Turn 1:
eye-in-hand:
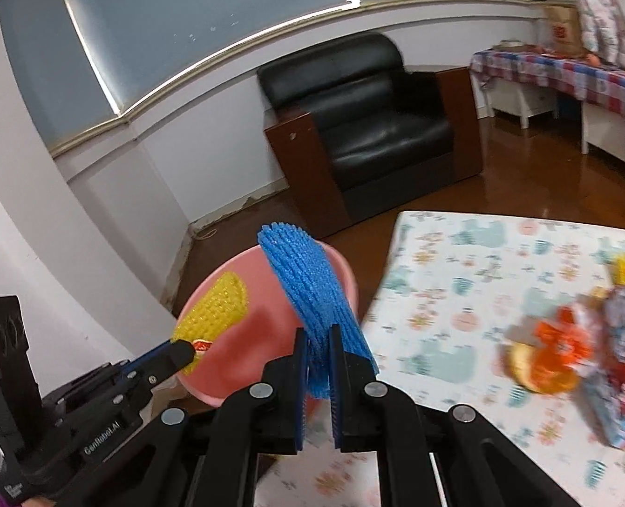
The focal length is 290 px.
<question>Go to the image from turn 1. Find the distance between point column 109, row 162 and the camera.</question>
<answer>1.185 metres</answer>
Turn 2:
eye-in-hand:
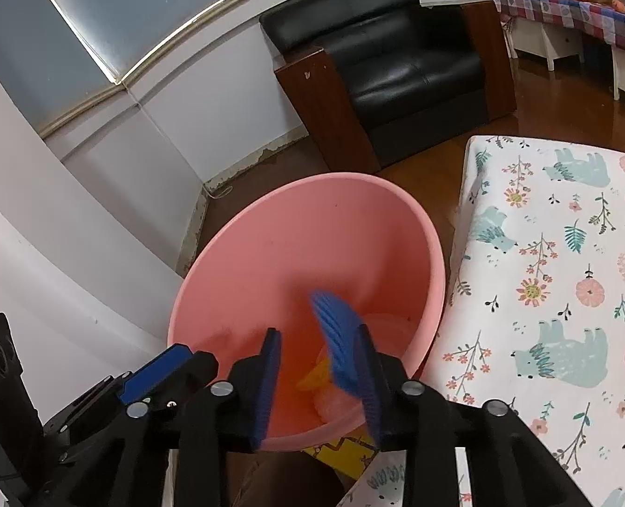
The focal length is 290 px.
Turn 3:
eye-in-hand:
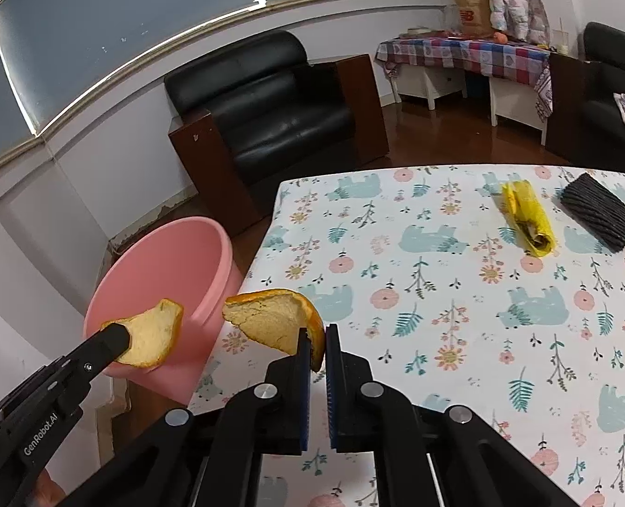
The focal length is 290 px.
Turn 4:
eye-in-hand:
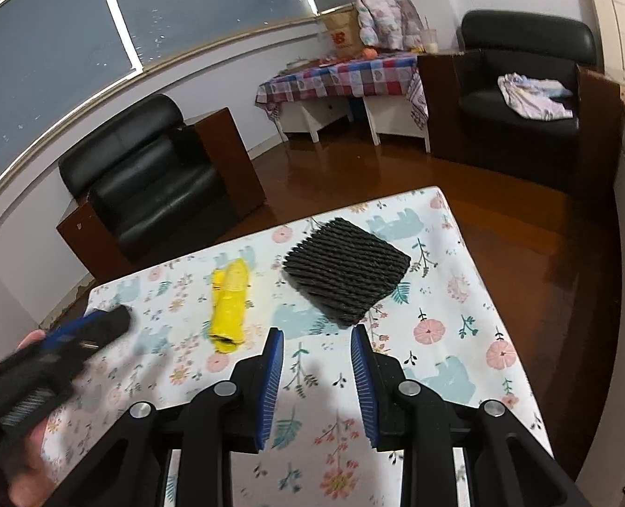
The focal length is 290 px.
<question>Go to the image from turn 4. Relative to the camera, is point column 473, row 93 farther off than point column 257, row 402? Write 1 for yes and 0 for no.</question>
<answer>1</answer>
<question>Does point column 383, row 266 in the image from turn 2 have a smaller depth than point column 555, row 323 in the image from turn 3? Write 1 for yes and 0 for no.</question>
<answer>0</answer>
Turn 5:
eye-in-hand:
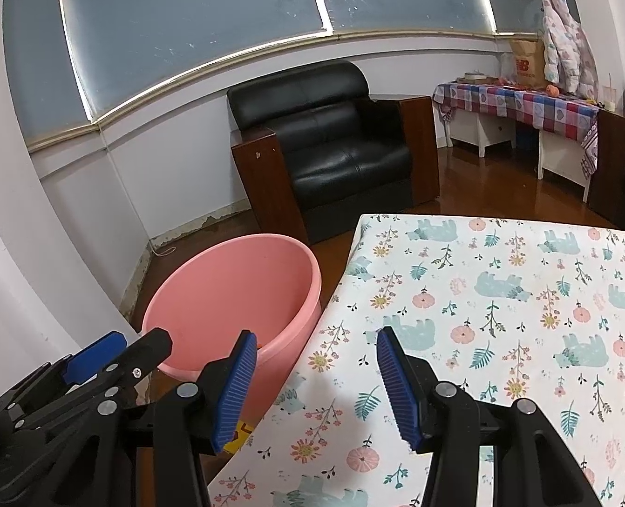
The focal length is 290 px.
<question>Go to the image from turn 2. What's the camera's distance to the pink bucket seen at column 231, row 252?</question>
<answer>0.282 metres</answer>
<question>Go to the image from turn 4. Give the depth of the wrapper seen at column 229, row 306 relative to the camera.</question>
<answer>0.236 metres</answer>
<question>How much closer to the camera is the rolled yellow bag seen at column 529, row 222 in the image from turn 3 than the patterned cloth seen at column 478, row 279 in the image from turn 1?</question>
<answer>0.051 metres</answer>
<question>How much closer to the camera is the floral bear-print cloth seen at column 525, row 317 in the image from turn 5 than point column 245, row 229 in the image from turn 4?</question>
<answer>1.135 metres</answer>
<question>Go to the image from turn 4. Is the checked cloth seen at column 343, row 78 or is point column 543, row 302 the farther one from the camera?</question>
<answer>the checked cloth seen at column 343, row 78</answer>
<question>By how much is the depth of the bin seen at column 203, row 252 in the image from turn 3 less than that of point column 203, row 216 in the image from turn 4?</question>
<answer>0.858 metres</answer>
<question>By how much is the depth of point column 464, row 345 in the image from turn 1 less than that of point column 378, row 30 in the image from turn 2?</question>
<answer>0.807 metres</answer>
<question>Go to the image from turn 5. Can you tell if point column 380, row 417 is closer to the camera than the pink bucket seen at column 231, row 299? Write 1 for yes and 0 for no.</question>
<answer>1</answer>
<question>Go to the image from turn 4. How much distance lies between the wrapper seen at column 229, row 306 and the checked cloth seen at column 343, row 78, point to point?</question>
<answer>1.572 metres</answer>
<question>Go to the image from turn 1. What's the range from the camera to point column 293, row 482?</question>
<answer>0.172 metres</answer>
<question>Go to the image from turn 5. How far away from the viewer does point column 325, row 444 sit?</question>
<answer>0.182 metres</answer>
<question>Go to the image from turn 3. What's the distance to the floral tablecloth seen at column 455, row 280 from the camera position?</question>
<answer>0.220 metres</answer>
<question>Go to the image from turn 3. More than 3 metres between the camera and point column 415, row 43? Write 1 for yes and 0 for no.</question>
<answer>0</answer>
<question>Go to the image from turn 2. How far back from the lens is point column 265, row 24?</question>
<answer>1.088 metres</answer>
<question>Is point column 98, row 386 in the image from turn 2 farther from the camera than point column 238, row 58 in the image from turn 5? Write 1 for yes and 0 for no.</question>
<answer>0</answer>
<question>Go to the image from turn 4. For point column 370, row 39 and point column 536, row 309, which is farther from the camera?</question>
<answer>point column 370, row 39</answer>
